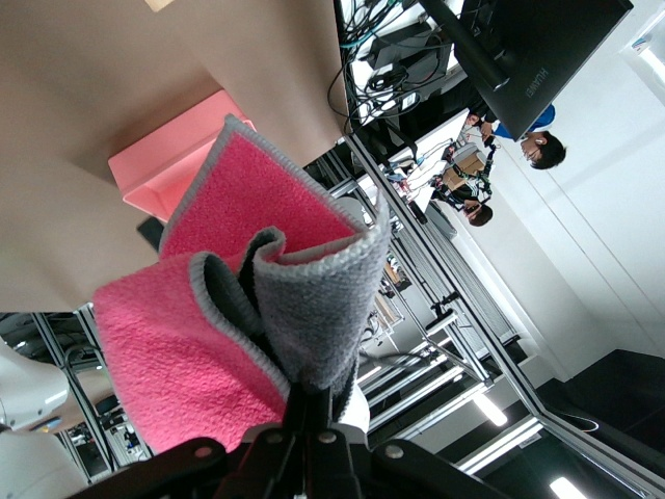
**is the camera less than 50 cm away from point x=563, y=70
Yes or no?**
no

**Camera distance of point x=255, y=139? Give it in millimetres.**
176

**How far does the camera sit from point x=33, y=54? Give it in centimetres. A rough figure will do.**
60

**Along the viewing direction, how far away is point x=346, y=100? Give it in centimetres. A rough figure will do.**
132

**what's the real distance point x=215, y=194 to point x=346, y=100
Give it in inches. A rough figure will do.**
49

